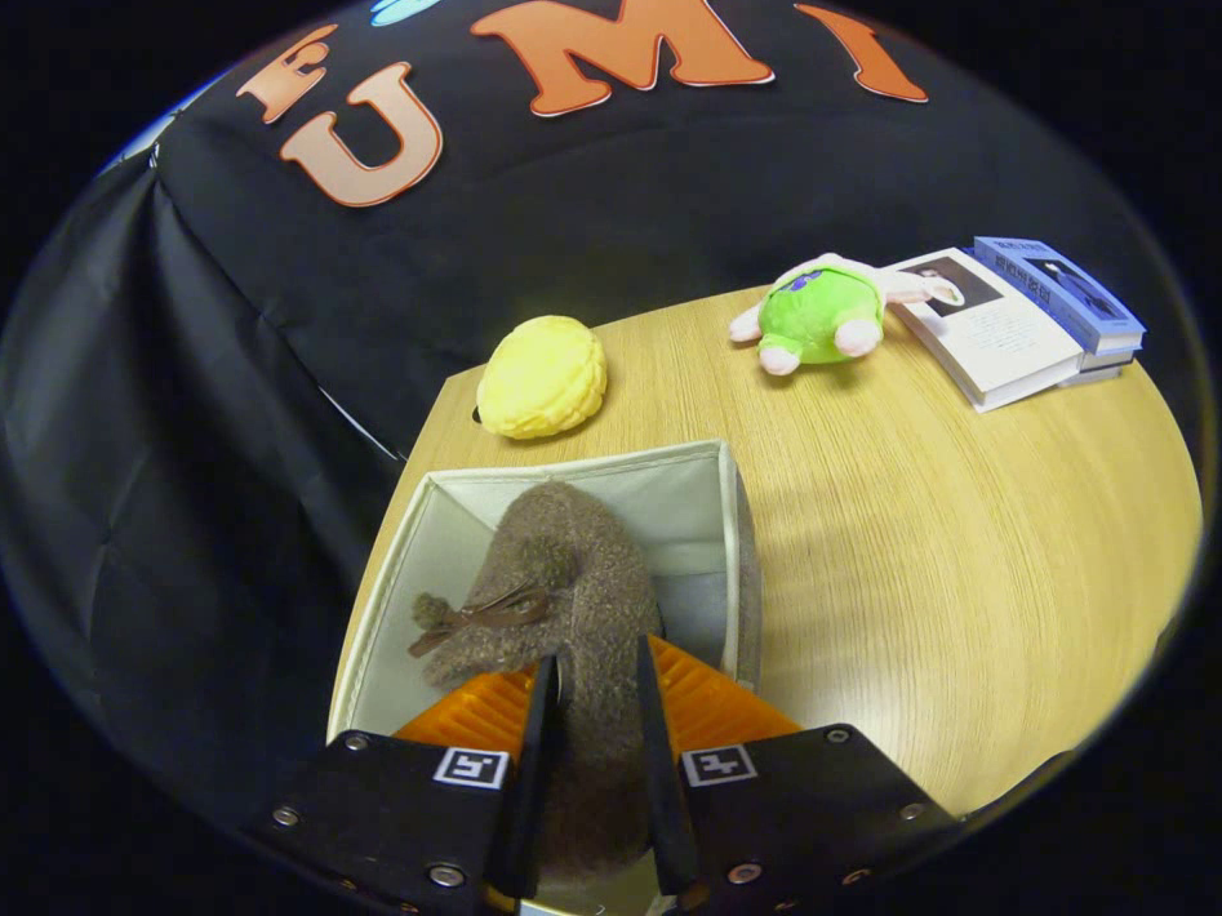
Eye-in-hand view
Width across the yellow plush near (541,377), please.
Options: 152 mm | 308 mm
152 mm
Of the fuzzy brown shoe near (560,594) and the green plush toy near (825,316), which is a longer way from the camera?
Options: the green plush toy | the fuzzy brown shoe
the green plush toy
